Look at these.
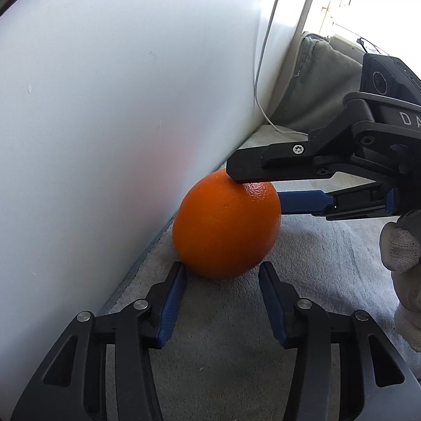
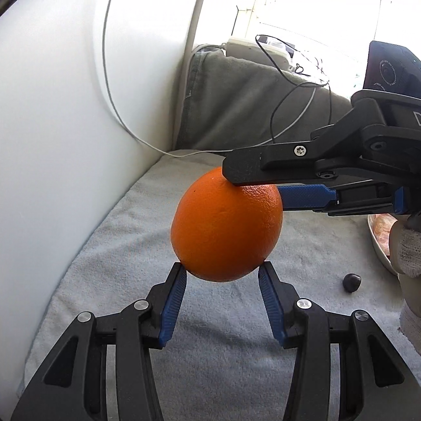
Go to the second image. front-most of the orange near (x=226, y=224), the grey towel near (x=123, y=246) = orange
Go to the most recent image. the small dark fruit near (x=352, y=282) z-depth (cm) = 20
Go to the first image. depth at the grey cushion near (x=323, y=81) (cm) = 26
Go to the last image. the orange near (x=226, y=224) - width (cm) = 6
